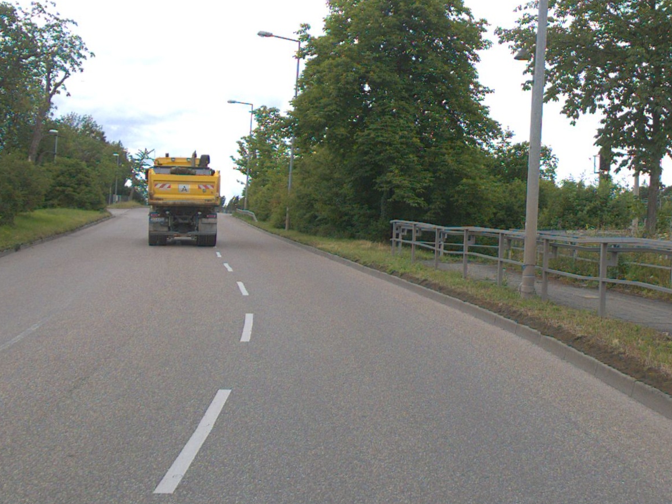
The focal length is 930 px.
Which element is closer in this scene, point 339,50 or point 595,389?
point 595,389

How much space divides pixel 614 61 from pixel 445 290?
772 centimetres

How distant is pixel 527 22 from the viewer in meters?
21.9

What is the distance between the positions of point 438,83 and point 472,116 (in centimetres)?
231

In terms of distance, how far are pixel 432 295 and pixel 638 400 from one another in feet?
31.1

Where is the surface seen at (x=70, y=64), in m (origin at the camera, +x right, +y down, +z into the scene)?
(-11.20, -7.61, 40.35)

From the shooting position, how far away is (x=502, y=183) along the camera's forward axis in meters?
41.3

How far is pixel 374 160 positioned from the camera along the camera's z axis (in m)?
33.6

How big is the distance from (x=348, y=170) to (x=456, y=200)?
451 centimetres

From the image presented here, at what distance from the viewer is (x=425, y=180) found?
110 ft

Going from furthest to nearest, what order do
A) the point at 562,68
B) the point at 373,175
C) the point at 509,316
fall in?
the point at 373,175 → the point at 562,68 → the point at 509,316

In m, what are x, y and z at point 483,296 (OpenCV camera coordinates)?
(2.34, 0.68, 14.68)

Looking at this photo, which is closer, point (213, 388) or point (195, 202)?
point (213, 388)

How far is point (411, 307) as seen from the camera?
15266 mm

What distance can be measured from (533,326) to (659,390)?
4.14m

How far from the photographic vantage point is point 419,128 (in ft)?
113

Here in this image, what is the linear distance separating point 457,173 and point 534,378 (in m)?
26.3

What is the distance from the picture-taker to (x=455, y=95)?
34.7m

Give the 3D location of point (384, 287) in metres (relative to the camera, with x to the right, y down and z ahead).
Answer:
(1.01, 0.70, 19.40)

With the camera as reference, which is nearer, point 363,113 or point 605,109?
point 605,109

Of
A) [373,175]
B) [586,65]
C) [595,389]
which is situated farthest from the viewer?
[373,175]

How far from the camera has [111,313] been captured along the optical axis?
14.5 m

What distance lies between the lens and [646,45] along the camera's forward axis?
21.4 meters
